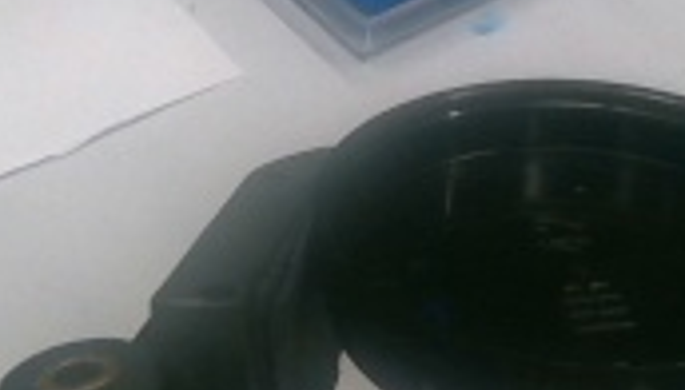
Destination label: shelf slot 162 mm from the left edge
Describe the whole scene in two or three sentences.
A large, dark, round object with an angular arm-like part on its left fills much of the view, over a pale surface. A white sheet lies at the upper left, and part of a clear-edged container with something blue in it shows at the top. The picture is blurry, and the faint markings on the dark object can't be read.
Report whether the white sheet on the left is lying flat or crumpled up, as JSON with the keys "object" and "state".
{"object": "white sheet", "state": "lying flat"}
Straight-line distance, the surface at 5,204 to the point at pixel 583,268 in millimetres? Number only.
140
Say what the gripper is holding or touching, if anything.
No gripper fingers can be clearly made out, so it isn't possible to tell whether anything is being held.
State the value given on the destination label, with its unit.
162 mm
